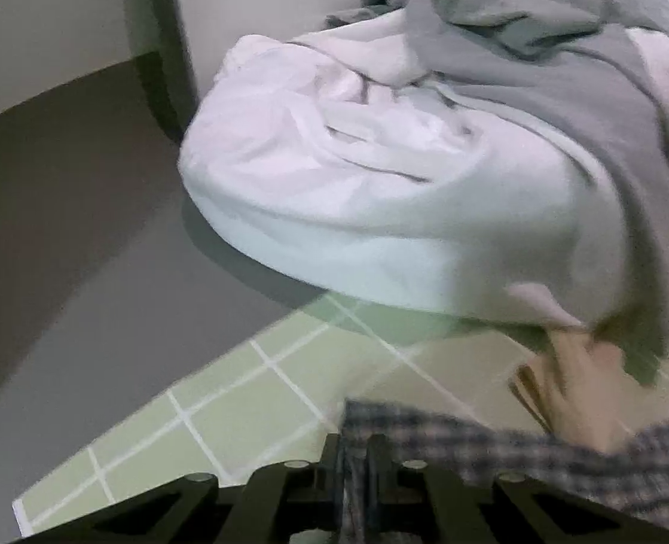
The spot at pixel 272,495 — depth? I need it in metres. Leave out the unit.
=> 0.080
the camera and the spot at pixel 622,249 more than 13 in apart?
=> No
